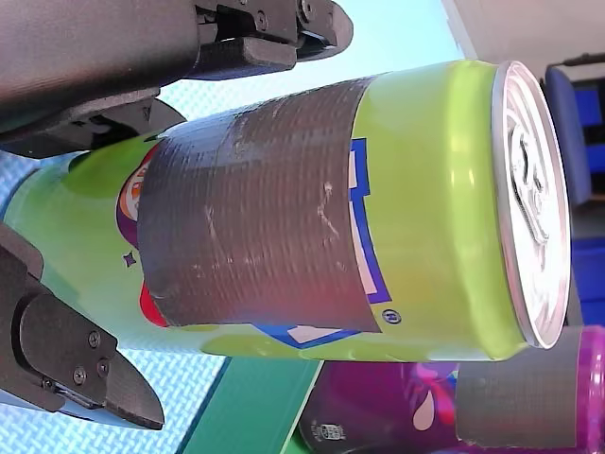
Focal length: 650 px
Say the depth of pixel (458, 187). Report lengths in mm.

88 millimeters.

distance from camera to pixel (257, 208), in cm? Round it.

11 centimeters.

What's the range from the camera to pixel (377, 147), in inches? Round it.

4 inches.

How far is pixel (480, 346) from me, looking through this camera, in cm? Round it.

10 centimeters.

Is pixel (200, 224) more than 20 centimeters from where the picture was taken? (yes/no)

No.

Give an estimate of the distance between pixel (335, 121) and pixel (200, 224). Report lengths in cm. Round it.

3 centimeters.

